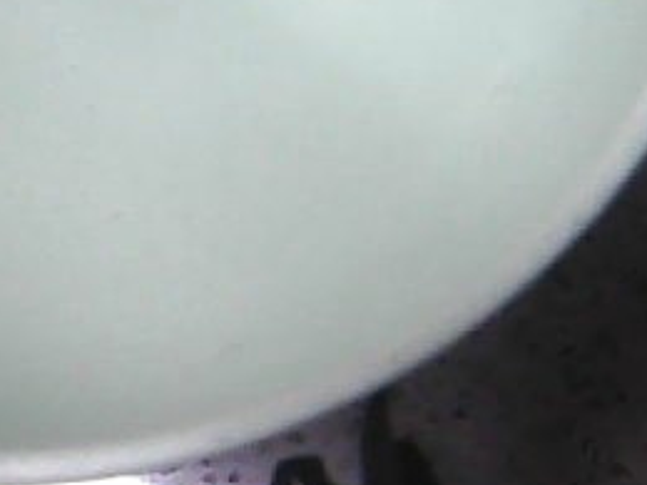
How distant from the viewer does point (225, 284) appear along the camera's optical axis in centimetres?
14.5

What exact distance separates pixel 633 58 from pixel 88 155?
0.074m

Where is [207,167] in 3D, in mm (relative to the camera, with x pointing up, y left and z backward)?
(9, 14, -152)

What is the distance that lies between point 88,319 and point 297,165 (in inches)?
1.25

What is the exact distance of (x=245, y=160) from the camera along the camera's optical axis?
152 mm

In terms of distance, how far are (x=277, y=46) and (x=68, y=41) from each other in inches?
1.07

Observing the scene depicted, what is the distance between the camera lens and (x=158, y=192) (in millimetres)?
152

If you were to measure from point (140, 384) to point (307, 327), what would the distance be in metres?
0.019

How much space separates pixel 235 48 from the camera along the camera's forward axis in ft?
0.510

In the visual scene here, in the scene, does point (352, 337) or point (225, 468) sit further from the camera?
point (225, 468)

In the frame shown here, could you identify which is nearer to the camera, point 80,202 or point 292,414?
point 292,414

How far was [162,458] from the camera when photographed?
9.7 cm

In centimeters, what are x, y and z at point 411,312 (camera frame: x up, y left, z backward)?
(-0.6, -0.7, -10.3)

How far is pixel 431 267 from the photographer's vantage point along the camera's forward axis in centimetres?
12.2

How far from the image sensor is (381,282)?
0.431 feet

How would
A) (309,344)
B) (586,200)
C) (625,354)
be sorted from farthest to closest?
1. (625,354)
2. (309,344)
3. (586,200)

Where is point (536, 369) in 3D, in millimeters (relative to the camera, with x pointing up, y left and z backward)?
(-15, -26, -148)

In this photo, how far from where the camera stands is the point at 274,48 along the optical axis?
0.155 m

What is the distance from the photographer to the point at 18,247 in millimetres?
150

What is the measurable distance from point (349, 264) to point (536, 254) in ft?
0.155

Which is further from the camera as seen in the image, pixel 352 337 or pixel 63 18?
pixel 63 18

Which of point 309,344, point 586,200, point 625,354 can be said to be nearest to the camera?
point 586,200

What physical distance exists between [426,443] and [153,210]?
0.044m
